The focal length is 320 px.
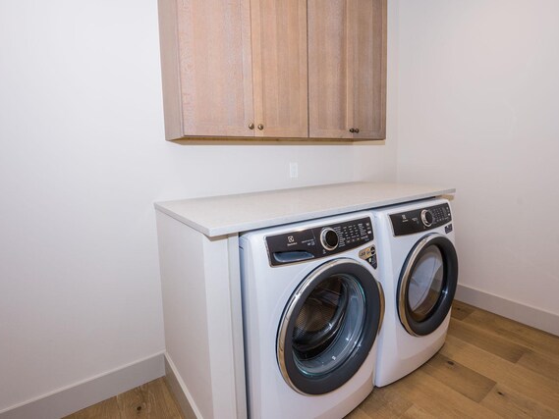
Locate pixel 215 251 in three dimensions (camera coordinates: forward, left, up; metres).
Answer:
(1.09, 0.21, -0.14)

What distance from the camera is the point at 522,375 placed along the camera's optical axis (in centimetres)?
159

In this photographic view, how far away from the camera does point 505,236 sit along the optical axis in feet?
6.90

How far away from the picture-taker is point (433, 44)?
234 cm

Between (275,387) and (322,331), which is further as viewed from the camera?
(322,331)

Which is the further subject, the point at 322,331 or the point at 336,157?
the point at 336,157

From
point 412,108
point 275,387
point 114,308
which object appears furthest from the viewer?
point 412,108

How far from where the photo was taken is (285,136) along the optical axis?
5.45ft

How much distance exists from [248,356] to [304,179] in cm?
127

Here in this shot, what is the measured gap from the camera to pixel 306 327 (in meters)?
1.33

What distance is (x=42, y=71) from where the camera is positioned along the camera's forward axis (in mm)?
1350

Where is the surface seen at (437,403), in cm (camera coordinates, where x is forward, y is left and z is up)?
(145, -72, -89)

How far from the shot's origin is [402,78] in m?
2.60

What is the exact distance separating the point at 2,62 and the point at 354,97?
1.62 m

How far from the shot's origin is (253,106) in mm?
1541

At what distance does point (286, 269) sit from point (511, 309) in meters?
1.89

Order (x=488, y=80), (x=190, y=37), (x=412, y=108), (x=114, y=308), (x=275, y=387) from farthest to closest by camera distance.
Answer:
1. (x=412, y=108)
2. (x=488, y=80)
3. (x=114, y=308)
4. (x=190, y=37)
5. (x=275, y=387)

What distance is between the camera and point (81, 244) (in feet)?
4.91

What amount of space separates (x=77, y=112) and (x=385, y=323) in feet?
5.43

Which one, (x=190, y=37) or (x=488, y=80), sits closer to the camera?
(x=190, y=37)

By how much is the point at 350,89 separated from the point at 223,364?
1.56m

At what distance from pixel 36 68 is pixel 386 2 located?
191 centimetres

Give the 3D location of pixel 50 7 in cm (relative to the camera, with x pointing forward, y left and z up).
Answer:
(134, 92, 82)
